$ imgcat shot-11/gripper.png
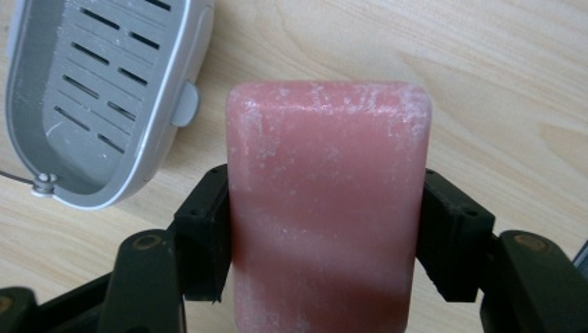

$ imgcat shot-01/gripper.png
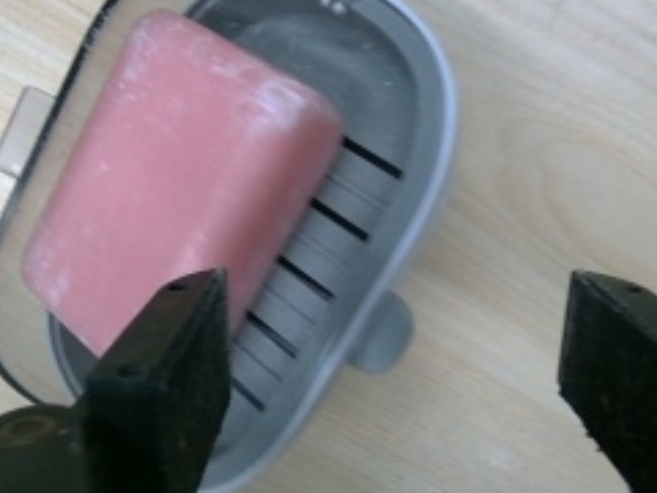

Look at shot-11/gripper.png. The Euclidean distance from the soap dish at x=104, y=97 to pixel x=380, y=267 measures 14.0 cm.
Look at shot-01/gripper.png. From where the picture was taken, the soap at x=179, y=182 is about 15.8 cm away.
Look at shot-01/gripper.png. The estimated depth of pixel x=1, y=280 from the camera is 19.6 cm.
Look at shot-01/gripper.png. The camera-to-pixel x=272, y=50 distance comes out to 17.8 cm.
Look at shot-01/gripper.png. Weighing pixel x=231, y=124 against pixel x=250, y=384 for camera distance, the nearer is pixel x=231, y=124.
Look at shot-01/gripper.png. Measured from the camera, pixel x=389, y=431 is 19.6 cm away.
